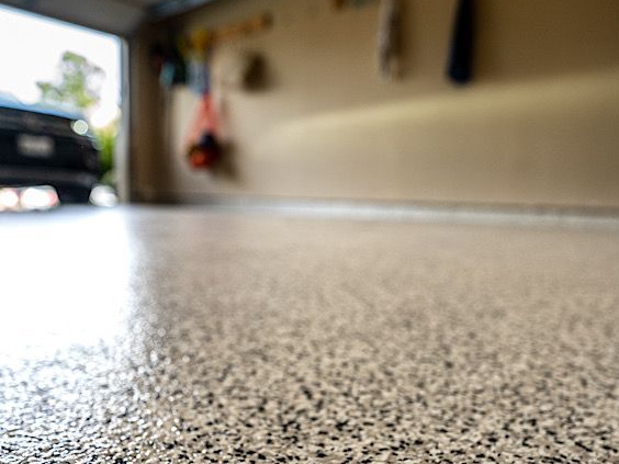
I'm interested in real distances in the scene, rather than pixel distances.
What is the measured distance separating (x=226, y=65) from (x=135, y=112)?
1604 millimetres

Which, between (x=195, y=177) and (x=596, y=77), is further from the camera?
(x=195, y=177)

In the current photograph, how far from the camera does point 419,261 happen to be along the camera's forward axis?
1475 millimetres

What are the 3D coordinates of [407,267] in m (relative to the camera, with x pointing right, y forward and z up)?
(0.26, 1.35, -0.10)

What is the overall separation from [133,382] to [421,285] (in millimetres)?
721

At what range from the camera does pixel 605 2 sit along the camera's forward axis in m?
3.57

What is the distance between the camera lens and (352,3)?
4.77m

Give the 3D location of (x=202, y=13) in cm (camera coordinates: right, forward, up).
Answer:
(-124, 601, 249)

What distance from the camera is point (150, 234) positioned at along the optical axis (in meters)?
2.17

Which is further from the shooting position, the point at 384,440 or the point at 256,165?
the point at 256,165

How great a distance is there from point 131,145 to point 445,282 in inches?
236

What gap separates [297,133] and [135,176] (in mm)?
2510

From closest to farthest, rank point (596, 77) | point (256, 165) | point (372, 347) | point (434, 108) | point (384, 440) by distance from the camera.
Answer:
point (384, 440)
point (372, 347)
point (596, 77)
point (434, 108)
point (256, 165)

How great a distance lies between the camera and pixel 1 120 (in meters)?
3.56

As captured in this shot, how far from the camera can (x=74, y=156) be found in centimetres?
400

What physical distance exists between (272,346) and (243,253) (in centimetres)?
97

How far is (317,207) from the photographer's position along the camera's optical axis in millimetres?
5061

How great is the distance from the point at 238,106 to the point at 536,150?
3104 mm

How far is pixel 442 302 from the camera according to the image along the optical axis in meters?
0.89

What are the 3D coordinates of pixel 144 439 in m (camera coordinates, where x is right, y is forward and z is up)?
(-0.12, 0.34, -0.14)

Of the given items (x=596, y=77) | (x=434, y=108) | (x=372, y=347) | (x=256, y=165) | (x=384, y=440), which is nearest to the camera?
(x=384, y=440)

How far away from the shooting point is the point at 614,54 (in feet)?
11.6

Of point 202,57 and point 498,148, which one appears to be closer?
point 498,148
